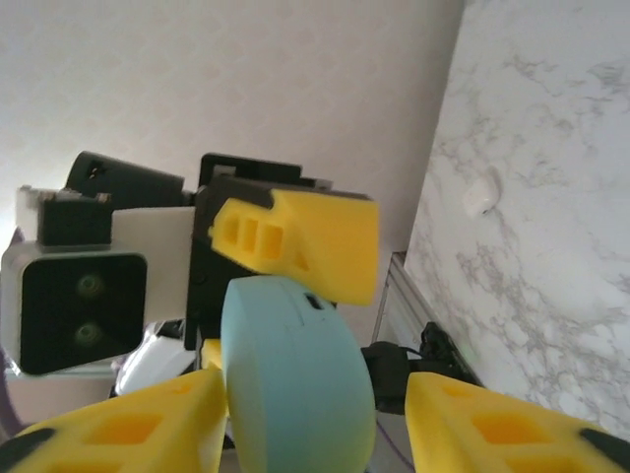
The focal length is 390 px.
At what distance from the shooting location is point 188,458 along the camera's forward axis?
0.222 ft

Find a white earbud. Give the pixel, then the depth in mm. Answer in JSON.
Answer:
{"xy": [479, 200], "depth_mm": 490}

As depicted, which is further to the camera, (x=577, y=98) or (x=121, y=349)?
(x=577, y=98)

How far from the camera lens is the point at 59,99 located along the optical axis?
589 millimetres

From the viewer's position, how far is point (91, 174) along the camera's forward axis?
0.199 metres

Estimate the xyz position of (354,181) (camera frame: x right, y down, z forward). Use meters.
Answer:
(0.073, -0.104, 0.733)

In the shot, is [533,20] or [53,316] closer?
[53,316]

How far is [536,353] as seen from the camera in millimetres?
405

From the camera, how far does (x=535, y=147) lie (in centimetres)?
42.1

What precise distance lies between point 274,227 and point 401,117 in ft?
2.121

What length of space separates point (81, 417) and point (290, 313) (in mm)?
42

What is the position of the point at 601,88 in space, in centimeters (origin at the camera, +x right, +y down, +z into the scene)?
(25.6, -13.3, 34.1)

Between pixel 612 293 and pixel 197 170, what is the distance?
0.599m

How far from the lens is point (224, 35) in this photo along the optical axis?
596 millimetres

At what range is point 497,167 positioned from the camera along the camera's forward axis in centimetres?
48.6

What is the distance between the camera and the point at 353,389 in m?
0.075

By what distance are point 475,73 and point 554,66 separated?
6.05 inches

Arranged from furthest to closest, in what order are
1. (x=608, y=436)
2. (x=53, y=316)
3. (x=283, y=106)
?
(x=283, y=106) > (x=53, y=316) > (x=608, y=436)
